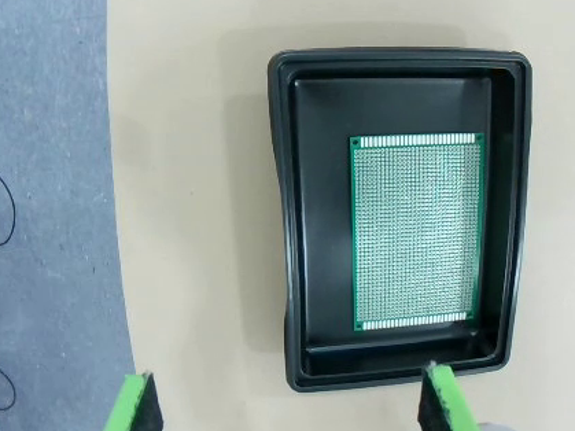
1. Determine whether the spot at (91, 194) is positioned at a distance of less than 20 inches from the camera.
no
2. Going by depth from the camera, is the spot at (128, 103) the nearer one relative to the spot at (36, 294)?
yes
3. In terms of distance to the camera, which is greater: the spot at (17, 423) or the spot at (179, 41)?
the spot at (17, 423)
4. How far away does the spot at (512, 62) sit from the point where this was shot, in inches? No need to be exact.
9 inches
5. Tell me how far it is between the spot at (91, 194) and the spot at (128, 103). (Unit: inches) No need to be exact.
38 inches
6. Along the viewing direction, how far away is the spot at (39, 243), in inches? No need to be exact.
46 inches
